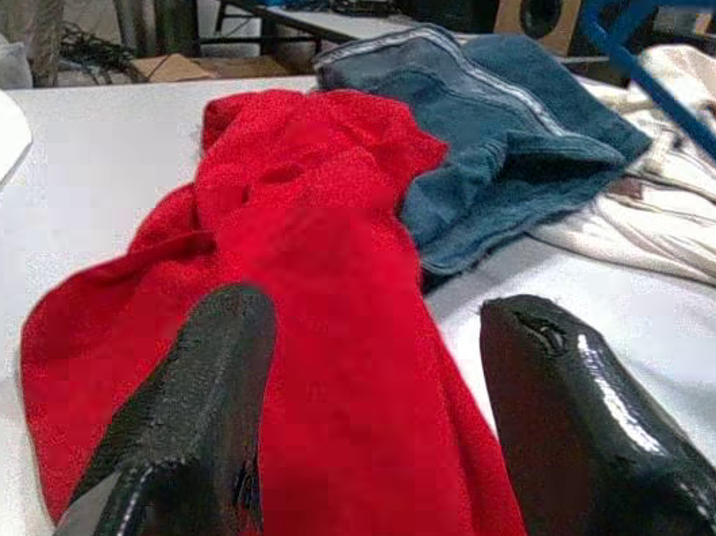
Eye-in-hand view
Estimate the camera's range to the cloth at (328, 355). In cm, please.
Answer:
approx. 17.9 cm
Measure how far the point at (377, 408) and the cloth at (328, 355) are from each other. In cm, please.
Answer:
approx. 2.7 cm
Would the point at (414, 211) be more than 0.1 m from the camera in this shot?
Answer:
yes
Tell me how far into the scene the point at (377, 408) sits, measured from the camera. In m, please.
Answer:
approx. 0.161 m
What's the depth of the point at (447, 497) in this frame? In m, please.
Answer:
approx. 0.143 m
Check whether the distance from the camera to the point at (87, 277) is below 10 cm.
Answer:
no
